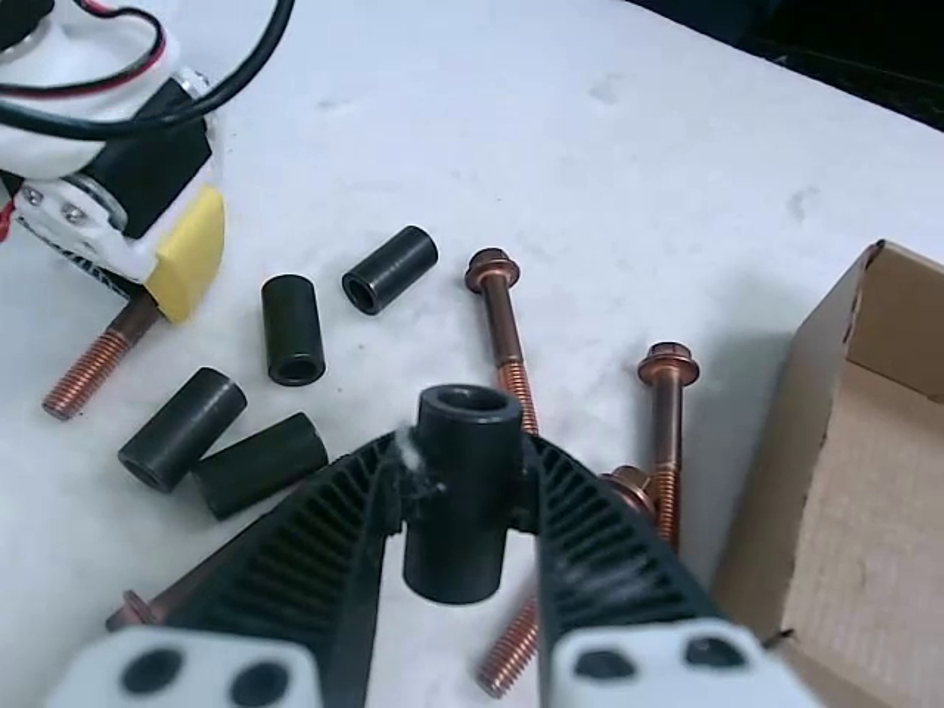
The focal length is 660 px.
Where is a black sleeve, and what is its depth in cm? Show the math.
Position in the image: (465, 503)
Edge pixels: (459, 604), (466, 386)
Size in the image = sqrt((466 - 459)**2 + (604 - 386)**2) = 218 px
Physical size ~ 4.2 cm
Depth = focal length * physical size / size in the image = 660 * 4.2 / 218 = 12.7 cm
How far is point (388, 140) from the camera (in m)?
0.291
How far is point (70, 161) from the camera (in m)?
0.143
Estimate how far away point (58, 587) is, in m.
0.170
